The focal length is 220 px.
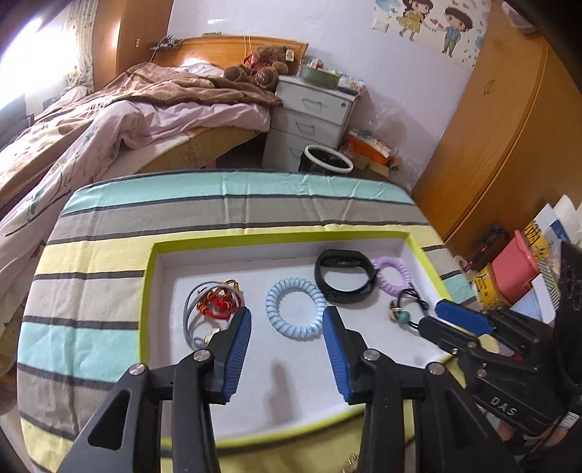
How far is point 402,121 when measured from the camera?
1.146 metres

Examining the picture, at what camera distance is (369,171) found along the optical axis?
1272 mm

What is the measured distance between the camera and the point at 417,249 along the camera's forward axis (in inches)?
9.34

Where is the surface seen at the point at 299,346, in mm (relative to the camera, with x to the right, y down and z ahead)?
(8, 72, 166)

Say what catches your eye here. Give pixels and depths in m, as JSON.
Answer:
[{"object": "lime-green shallow box", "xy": [147, 291], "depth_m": 0.139}]

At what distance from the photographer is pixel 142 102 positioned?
1.602 ft

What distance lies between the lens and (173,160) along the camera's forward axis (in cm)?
62.3

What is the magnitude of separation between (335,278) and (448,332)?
12.0 centimetres

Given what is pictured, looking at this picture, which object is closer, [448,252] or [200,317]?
[200,317]

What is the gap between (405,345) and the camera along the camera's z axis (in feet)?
0.603

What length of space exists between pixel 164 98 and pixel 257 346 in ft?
2.884

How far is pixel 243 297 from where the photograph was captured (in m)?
0.182

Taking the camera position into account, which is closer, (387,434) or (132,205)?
(387,434)

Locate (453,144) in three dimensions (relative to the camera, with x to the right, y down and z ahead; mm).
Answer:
(937, -629, 899)

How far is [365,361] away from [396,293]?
169 millimetres

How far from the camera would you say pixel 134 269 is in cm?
17.3

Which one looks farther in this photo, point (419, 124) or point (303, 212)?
point (419, 124)

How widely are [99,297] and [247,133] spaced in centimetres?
100.6
